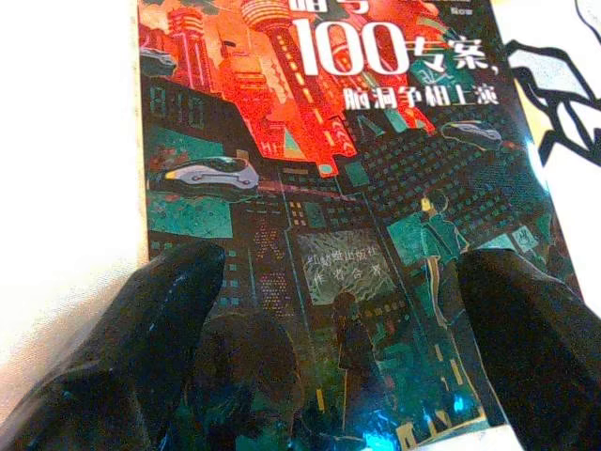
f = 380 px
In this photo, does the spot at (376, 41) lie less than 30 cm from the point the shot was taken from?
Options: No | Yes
Yes
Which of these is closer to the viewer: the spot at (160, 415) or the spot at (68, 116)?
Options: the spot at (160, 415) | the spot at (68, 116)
the spot at (160, 415)
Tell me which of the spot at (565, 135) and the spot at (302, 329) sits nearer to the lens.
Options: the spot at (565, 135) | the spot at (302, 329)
the spot at (302, 329)
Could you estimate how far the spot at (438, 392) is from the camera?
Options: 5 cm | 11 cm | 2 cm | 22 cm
11 cm
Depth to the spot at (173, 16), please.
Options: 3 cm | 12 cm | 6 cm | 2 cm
12 cm
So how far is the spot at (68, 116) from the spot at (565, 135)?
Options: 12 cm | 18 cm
18 cm
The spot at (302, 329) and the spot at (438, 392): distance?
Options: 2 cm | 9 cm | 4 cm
4 cm
